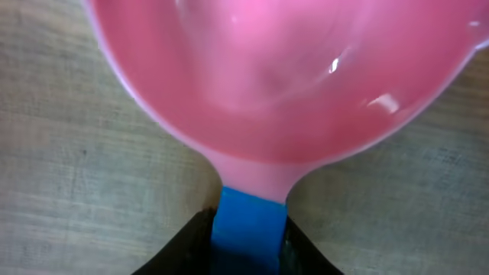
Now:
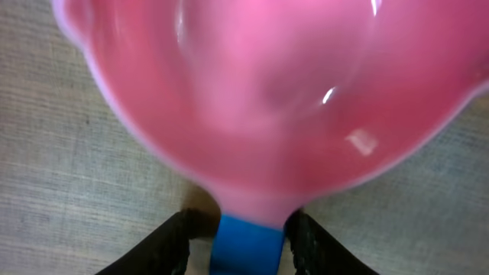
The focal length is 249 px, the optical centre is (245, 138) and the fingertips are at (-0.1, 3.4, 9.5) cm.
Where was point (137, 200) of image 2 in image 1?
[135, 224]
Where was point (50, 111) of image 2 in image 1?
[50, 144]
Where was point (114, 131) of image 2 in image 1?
[111, 160]
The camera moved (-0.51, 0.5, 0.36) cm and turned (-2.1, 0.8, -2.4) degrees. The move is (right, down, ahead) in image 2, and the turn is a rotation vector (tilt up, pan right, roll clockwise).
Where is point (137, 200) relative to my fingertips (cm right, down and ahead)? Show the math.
Match in image 1: (135, 224)
Lens distortion: small
Corrected for the turn = (135, 224) rotated by (2.1, -0.8, 2.4) degrees = (129, 210)
Disparity in y = 210 - 200 = 10 px
Pixels from centre = 210 - 138 = 72 px
Depth = (focal length · move down - pixels from centre · move ahead) / disparity = (249 · 0.5 - 72 · 0.36) / 10 = (124.5 - 25.92) / 10 = 98.58 / 10 = 9.9 cm
Right of the camera = (x - centre x) · depth / focal length = (137 - 245) · 9.9 / 249 = -4.3 cm
Down from the camera = (y - centre y) · depth / focal length = (200 - 138) · 9.9 / 249 = 2.5 cm
From the fingertips = (right, down, depth) - fingertips = (-4.3, 2.5, 9.9) - (-0.1, 3.4, 9.5) = (-4.2, -0.9, 0.4) cm
Between the fingers? maybe
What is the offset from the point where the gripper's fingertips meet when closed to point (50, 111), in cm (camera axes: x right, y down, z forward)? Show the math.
Match in image 1: (50, 144)
Lens distortion: small
Corrected for the turn = (50, 144) rotated by (2.1, -0.8, 2.4) degrees = (44, 127)
Disparity in y = 127 - 111 = 16 px
Pixels from centre = 127 - 138 = -11 px
Depth = (focal length · move down - pixels from centre · move ahead) / disparity = (249 · 0.5 - (-11) · 0.36) / 16 = (124.5 - (-3.96)) / 16 = 128.46 / 16 = 8.0 cm
Right of the camera = (x - centre x) · depth / focal length = (50 - 245) · 8.0 / 249 = -6.3 cm
Down from the camera = (y - centre y) · depth / focal length = (111 - 138) · 8.0 / 249 = -0.9 cm
From the fingertips = (right, down, depth) - fingertips = (-6.3, -0.9, 8.0) - (-0.1, 3.4, 9.5) = (-6.2, -4.3, -1.5) cm
Between the fingers? no
